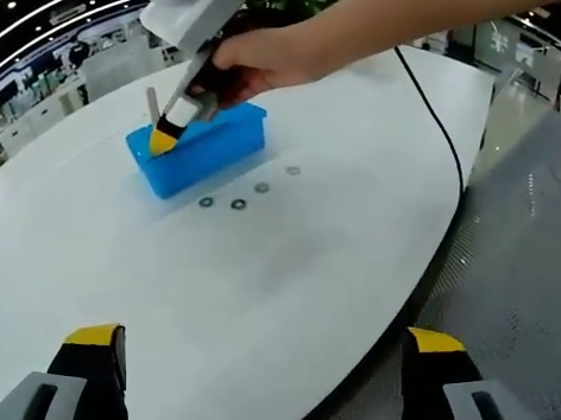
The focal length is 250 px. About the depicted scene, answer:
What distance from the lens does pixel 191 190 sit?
0.281 metres

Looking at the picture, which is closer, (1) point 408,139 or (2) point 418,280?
(2) point 418,280

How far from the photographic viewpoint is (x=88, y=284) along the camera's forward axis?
19.3 centimetres

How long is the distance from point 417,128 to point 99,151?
594mm

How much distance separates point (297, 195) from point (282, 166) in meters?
0.054

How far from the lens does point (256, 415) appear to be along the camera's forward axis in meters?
0.123

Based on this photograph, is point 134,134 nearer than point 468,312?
No

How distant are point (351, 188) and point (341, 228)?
0.198 feet

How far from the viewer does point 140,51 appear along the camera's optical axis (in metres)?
1.252

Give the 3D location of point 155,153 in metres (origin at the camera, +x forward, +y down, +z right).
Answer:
(0.236, -0.060, -0.132)

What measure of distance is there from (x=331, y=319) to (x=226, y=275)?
9.2cm

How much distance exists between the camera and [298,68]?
174 mm

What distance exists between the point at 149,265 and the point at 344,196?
0.685 feet

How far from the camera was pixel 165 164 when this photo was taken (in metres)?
0.247

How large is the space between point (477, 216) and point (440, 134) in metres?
0.196

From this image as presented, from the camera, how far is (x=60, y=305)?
0.563 feet

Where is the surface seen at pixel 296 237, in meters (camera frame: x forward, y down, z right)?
(0.226, 0.025, 0.015)

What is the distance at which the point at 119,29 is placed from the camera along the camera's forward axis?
2958 mm

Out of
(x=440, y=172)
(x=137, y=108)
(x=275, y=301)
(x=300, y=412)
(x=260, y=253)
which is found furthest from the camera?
(x=137, y=108)

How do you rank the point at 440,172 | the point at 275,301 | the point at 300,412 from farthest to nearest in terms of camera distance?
the point at 440,172, the point at 275,301, the point at 300,412

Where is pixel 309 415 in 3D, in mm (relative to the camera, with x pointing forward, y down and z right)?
(122, 134, 21)

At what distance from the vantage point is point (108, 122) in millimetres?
498

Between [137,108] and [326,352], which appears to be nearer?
[326,352]
